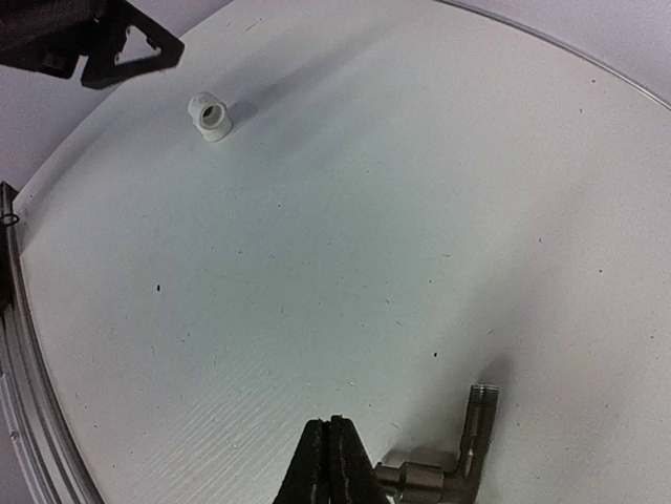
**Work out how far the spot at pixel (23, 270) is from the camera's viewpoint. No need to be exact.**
roughly 16 inches

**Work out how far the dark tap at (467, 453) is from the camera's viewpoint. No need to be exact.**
roughly 8 inches

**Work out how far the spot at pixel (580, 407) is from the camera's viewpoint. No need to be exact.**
roughly 8 inches

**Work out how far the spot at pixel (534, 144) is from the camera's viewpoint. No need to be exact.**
roughly 11 inches

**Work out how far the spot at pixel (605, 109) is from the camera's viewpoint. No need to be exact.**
roughly 11 inches

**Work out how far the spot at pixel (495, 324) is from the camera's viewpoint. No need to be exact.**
roughly 9 inches

